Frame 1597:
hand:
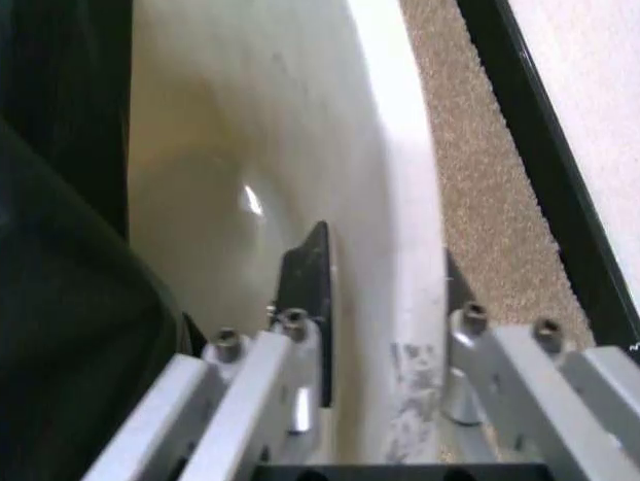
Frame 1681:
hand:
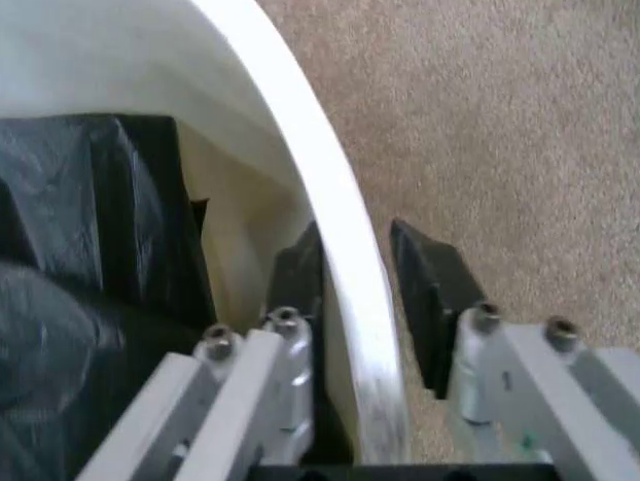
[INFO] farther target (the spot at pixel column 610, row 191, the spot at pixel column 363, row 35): the spot at pixel column 363, row 35
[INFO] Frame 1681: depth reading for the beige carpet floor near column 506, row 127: 30.7 centimetres
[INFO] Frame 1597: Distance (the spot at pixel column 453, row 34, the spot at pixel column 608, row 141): 17.3 centimetres
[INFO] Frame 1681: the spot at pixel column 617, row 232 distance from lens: 27.6 centimetres
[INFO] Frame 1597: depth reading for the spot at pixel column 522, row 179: 36.9 centimetres
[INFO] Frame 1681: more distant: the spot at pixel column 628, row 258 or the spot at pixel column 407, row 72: the spot at pixel column 407, row 72
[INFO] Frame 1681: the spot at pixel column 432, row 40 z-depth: 33.6 centimetres
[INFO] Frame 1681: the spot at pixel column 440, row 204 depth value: 32.4 centimetres
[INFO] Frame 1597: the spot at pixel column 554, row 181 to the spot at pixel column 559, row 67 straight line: 8.7 centimetres
